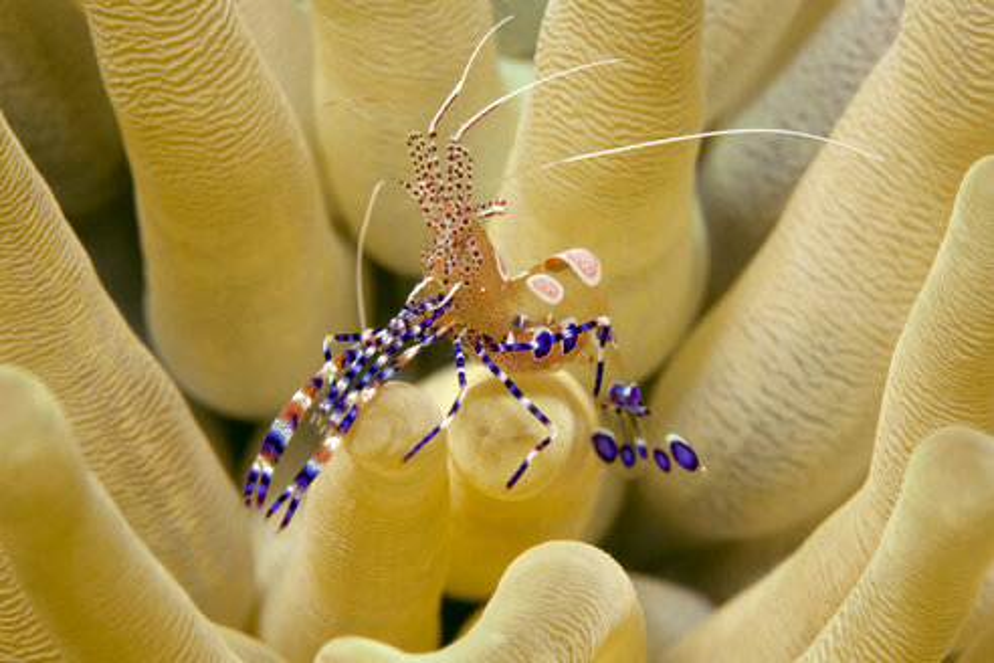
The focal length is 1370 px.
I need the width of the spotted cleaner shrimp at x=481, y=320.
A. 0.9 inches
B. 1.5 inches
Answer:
A.
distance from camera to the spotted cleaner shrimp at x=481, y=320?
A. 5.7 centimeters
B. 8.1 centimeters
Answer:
B.
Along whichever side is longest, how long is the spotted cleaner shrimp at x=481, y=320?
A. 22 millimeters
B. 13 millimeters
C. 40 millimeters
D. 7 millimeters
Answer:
C.
